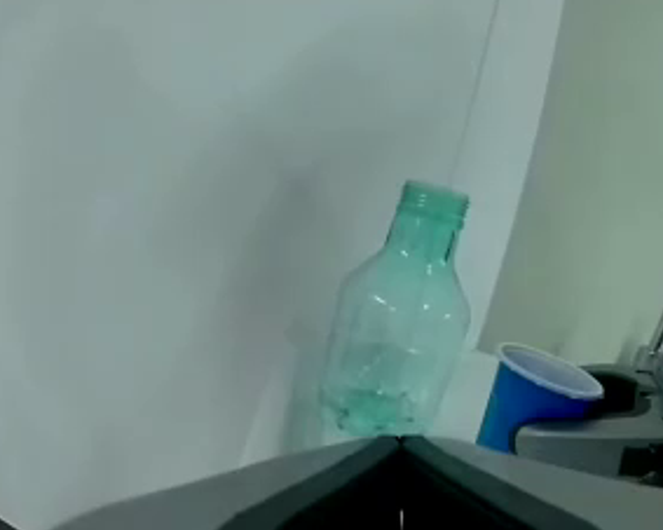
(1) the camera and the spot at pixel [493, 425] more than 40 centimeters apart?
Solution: No.
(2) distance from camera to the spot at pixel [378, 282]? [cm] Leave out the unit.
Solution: 29.8
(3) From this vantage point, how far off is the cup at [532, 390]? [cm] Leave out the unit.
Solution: 17.4
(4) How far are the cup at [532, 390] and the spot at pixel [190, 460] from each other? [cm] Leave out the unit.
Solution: 54.7
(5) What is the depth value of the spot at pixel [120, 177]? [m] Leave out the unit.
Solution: 0.463
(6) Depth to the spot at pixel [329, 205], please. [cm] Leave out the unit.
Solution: 43.9
